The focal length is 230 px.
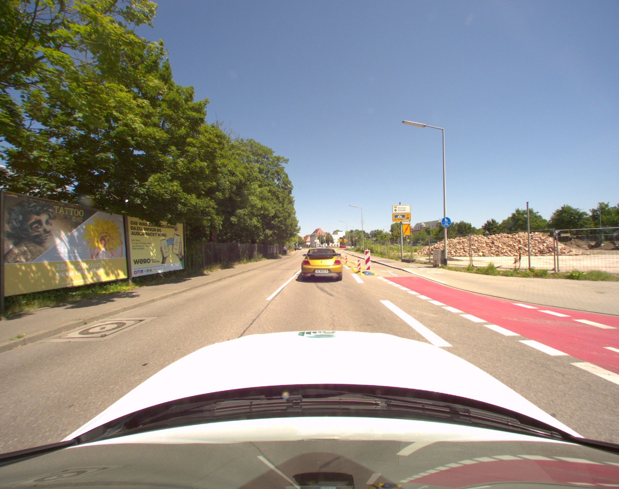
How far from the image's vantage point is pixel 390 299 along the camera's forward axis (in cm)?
672

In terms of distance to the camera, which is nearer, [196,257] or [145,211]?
[145,211]

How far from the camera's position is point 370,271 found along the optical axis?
519 inches

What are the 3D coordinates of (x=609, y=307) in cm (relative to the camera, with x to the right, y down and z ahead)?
(700, 151, 548)

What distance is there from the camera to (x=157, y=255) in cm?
1124

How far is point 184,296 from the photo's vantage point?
788 cm

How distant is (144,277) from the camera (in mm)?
10340

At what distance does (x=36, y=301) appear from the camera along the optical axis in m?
6.30

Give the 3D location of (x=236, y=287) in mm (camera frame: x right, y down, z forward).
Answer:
(-3076, 1738, 9256)

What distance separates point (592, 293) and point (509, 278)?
10.2 feet

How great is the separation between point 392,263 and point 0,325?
61.8 feet

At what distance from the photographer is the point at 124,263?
9.35 m

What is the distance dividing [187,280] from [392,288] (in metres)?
9.40

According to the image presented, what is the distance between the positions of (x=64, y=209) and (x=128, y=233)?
2494mm

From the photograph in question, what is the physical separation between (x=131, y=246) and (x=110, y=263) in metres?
1.27

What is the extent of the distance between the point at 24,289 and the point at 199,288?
4568 millimetres

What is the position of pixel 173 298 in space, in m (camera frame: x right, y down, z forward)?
(-4.63, 1.81, 7.63)

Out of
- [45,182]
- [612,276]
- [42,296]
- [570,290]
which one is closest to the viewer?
[42,296]

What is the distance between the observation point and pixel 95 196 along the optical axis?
27.3ft

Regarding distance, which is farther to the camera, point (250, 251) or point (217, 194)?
point (250, 251)

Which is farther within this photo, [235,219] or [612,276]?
[235,219]

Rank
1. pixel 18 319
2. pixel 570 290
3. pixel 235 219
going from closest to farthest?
pixel 18 319 → pixel 570 290 → pixel 235 219

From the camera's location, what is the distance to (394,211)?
67.4 feet
